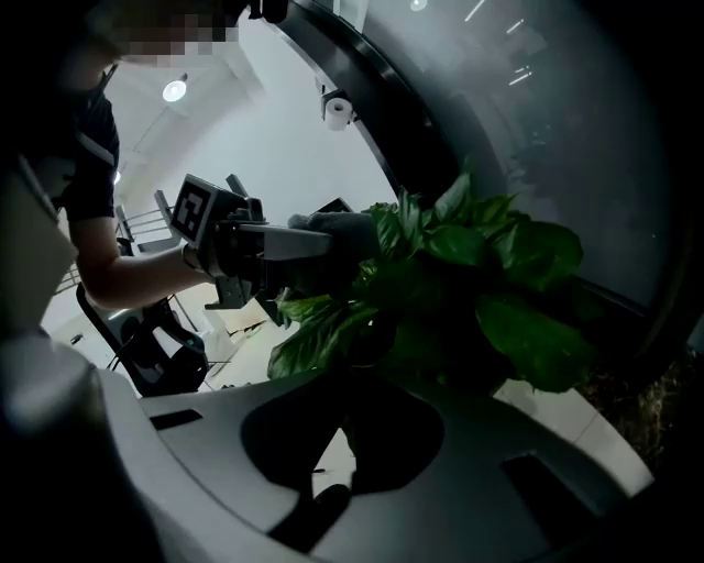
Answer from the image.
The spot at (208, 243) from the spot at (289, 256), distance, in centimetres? As the crow flies, the spot at (208, 243) to the spot at (289, 256) is 9.0cm.
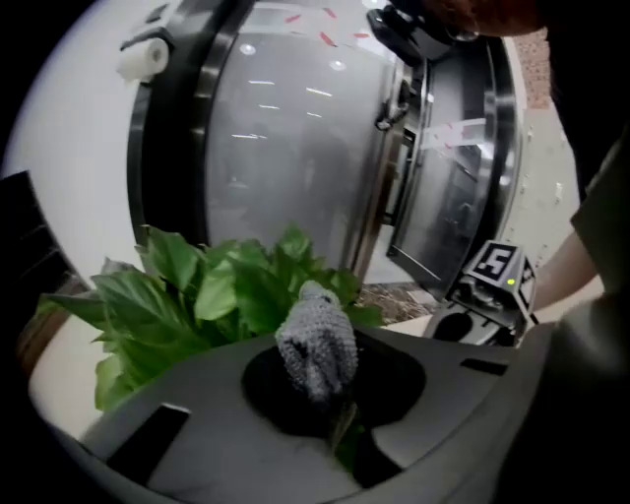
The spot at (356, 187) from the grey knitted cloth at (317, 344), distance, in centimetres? As the crow flies, the spot at (356, 187) to the grey knitted cloth at (317, 344) is 58.1cm.
